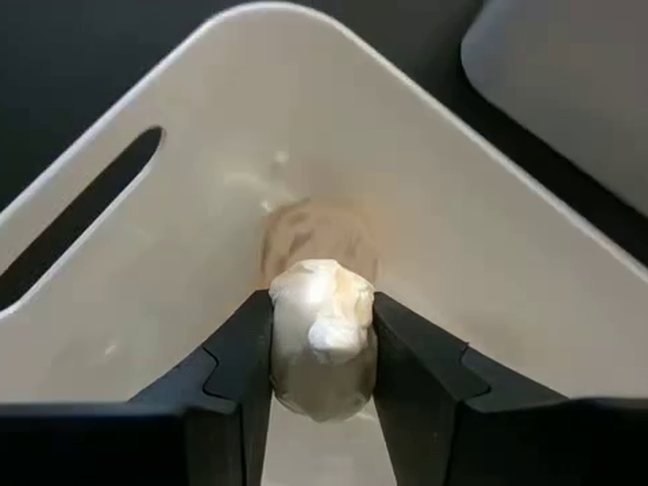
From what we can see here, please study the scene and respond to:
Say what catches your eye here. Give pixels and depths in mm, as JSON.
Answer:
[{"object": "whitish garlic bulb", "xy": [320, 331], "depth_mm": 87}]

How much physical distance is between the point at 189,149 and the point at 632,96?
175 millimetres

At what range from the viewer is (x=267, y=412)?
0.088m

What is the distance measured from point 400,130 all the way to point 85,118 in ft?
0.413

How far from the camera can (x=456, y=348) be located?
0.076 m

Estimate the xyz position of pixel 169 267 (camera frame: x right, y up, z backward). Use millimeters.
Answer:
(-58, -9, -161)

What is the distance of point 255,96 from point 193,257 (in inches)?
2.92

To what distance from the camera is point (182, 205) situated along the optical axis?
0.168 m

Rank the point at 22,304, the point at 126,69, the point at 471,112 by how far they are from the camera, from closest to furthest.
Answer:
the point at 22,304, the point at 126,69, the point at 471,112

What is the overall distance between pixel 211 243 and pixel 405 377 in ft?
0.355

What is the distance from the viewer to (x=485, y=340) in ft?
0.602

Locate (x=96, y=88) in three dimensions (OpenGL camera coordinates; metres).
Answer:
(-0.090, 0.062, -0.166)

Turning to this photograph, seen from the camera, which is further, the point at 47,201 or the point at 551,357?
the point at 551,357

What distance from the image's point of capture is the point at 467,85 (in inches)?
8.66

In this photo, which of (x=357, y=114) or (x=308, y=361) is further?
(x=357, y=114)

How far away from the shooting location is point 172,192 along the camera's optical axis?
0.168m

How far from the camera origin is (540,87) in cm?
19.8

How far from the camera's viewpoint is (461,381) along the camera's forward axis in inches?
2.57
